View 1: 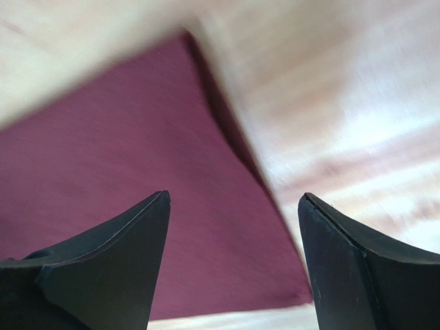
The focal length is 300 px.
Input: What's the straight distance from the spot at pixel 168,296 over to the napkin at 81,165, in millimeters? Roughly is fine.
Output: approx. 165 millimeters
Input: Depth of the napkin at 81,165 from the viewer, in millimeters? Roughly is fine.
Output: approx. 266 millimeters
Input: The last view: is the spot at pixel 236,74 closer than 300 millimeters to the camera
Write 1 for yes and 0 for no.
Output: 1
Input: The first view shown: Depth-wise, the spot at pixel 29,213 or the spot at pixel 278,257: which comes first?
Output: the spot at pixel 278,257
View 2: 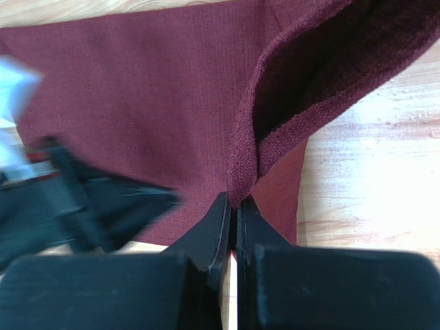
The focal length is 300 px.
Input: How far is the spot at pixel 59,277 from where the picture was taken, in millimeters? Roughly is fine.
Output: approx. 34 millimeters
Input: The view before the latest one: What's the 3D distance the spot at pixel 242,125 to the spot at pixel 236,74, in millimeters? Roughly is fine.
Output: approx. 35 millimeters
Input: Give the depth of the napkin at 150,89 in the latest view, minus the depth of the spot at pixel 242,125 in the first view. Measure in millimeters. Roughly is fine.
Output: 89 millimeters
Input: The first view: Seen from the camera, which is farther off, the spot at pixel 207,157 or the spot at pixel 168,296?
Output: the spot at pixel 168,296
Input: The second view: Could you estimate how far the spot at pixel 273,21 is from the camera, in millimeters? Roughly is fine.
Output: approx. 240 millimeters
